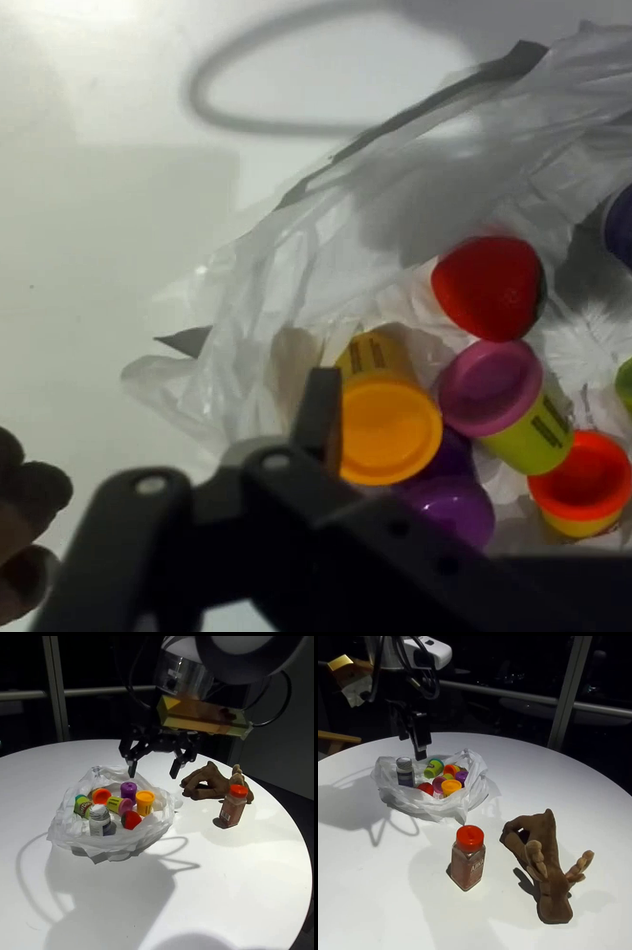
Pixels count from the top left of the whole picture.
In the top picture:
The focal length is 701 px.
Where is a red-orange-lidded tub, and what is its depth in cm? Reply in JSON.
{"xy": [579, 483], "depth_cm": 34.2}
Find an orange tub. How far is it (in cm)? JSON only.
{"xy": [390, 426], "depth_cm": 28.4}
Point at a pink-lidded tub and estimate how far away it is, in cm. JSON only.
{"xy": [507, 402], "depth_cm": 30.3}
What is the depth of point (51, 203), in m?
0.283
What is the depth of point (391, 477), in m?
0.293
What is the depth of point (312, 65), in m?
0.274
